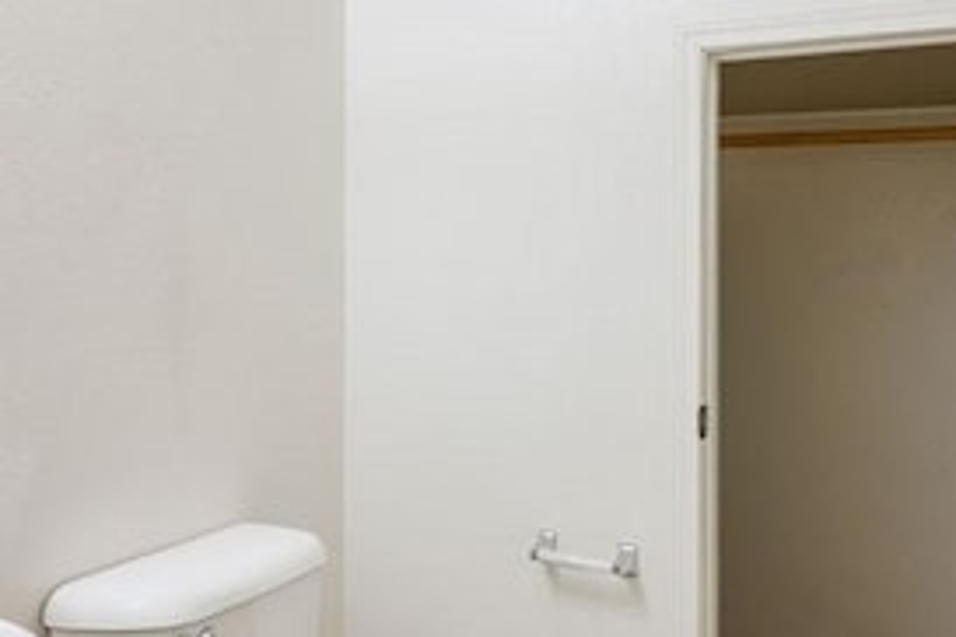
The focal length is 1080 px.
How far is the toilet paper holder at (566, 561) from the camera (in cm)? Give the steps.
Edge pixels: (530, 547), (640, 563)
True span ≈ 21.9 cm
Span in pixels = √((640 − 530)² + (563 − 547)²) = 111 px
Depth = focal length × true span ÷ span in pixels = 1080 × 21.9 ÷ 111 = 213.1 cm
